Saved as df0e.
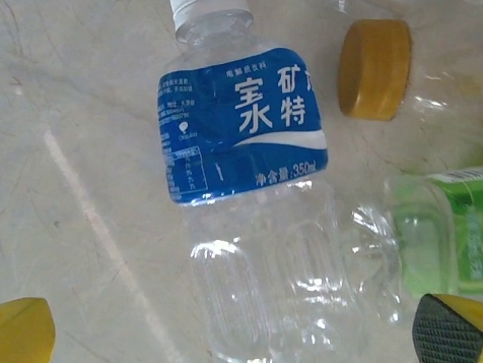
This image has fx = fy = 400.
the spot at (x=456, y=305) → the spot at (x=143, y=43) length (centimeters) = 16
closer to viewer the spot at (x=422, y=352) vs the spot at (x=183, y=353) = spot at (x=422, y=352)
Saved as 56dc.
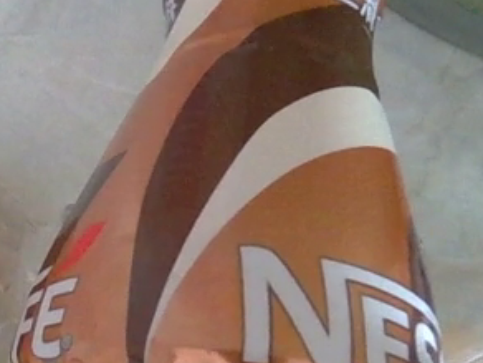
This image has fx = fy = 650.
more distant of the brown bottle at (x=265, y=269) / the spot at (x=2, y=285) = spot at (x=2, y=285)
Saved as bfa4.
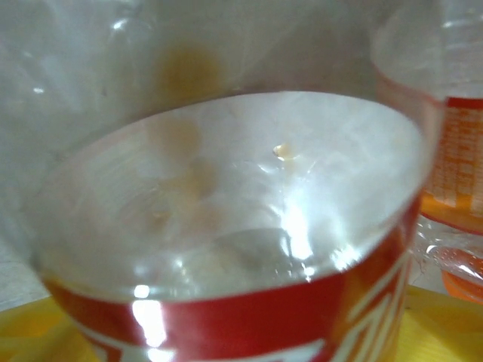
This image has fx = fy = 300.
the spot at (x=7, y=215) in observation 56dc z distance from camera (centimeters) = 16
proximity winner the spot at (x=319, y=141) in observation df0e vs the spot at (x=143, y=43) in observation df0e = spot at (x=319, y=141) in observation df0e
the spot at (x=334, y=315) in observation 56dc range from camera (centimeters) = 6
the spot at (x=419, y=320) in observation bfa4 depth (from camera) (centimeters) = 7
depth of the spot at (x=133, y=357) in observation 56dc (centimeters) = 6
